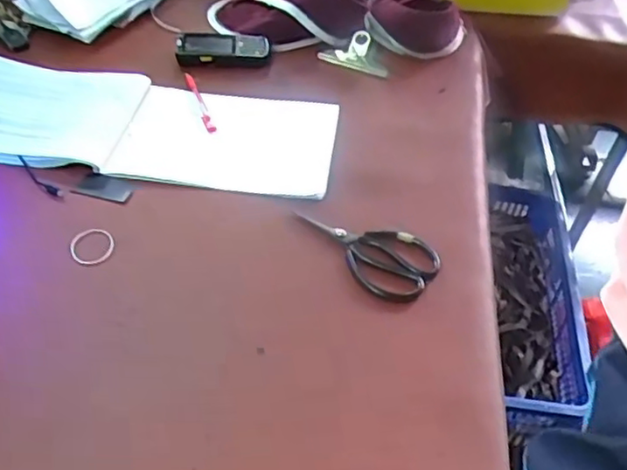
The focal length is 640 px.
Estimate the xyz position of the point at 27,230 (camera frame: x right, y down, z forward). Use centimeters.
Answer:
(-34.9, -0.6, 78.3)

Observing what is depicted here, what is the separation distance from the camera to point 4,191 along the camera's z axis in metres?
0.834

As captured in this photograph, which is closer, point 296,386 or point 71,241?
point 296,386

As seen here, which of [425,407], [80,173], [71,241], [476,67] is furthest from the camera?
[476,67]

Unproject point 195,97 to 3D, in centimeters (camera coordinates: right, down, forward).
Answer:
(-18.4, -21.5, 100.1)

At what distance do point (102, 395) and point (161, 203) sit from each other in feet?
0.930

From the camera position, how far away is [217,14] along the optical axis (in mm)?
1249

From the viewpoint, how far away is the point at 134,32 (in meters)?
1.198

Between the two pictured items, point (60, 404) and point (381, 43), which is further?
point (381, 43)

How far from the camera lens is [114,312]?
701mm

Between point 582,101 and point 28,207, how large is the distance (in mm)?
1123

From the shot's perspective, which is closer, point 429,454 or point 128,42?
point 429,454

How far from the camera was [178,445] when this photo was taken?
58.1cm

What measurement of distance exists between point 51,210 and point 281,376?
385 millimetres

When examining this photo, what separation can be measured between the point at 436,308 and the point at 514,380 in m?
0.619

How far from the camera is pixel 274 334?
2.235 ft

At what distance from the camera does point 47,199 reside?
826 millimetres

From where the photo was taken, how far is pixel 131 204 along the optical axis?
81.9 cm

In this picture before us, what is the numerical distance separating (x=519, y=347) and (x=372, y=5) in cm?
73.8

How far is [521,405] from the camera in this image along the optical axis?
1.144 meters

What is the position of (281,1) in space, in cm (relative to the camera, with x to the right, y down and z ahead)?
(-5.7, -41.3, 113.1)

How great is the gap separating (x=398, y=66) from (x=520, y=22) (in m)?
0.348

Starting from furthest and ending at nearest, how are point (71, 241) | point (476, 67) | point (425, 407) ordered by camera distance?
point (476, 67) > point (71, 241) > point (425, 407)
